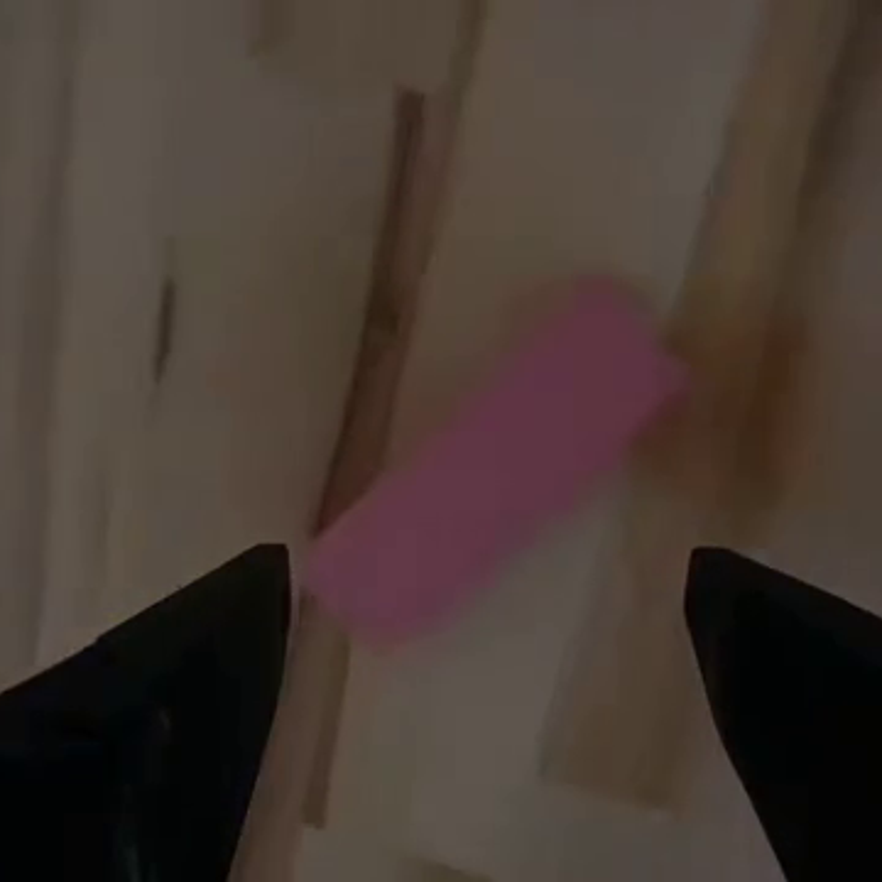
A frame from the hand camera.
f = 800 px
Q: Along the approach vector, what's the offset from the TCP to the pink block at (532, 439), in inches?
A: About 1.8 inches, forward only.
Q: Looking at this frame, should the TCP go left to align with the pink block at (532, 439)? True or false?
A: False
